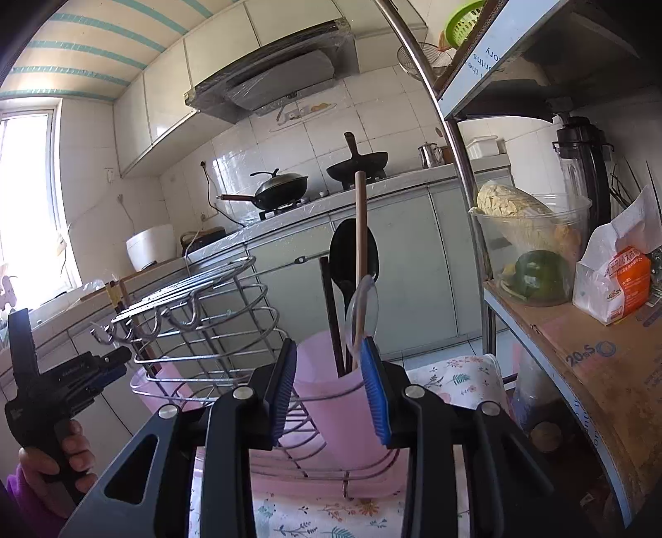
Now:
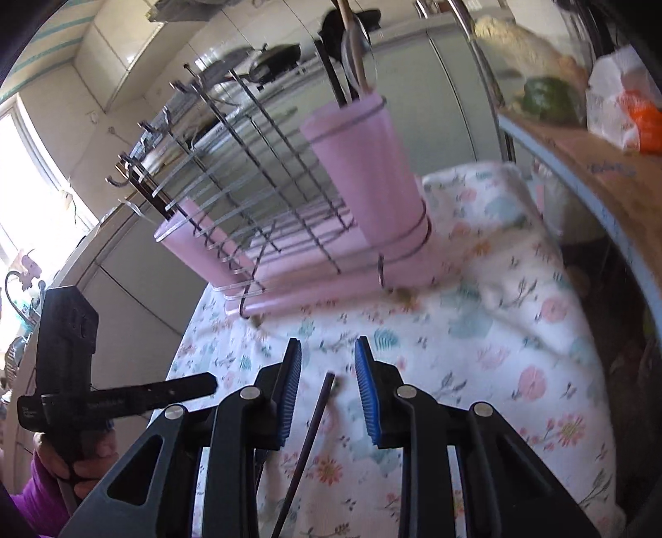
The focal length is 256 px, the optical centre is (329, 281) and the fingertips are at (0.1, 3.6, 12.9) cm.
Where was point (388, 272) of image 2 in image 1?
[352, 486]
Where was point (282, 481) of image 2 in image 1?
out of view
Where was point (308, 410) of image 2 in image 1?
out of view
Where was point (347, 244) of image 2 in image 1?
[316, 461]
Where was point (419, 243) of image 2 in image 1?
[385, 467]
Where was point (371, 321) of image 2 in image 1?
[331, 517]
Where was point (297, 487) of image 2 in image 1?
out of view
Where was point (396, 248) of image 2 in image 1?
[362, 472]
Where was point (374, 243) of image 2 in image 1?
[342, 468]
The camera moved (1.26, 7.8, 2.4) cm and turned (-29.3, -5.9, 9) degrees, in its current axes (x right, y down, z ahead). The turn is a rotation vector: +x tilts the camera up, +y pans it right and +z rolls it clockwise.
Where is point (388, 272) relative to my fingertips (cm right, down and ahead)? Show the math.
In image 1: (352, 486)
Lens distortion: too large to triangulate
Estimated depth ≈ 21.1 cm
Right of the camera = (x - centre x) · depth / focal length = (388 - 329) · 21.1 / 256 = 4.9 cm
Down from the camera = (y - centre y) · depth / focal length = (272 - 281) · 21.1 / 256 = -0.7 cm
Offset = (right, down, depth) - fingertips = (4.9, -0.7, 21.1) - (0.1, 3.6, 12.9) = (4.8, -4.3, 8.2) cm
Is that point where the fingertips would close? no
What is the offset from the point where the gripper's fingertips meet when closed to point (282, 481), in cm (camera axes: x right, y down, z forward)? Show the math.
In image 1: out of view, so can't triangulate
Estimated depth ≈ 15.8 cm
Right of the camera ≈ -3.8 cm
Down from the camera ≈ 16.3 cm
Offset = (right, down, depth) - fingertips = (-3.8, 16.3, 15.8) - (0.1, 3.6, 12.9) = (-3.9, 12.7, 2.9) cm
Is that point where the fingertips would close? no
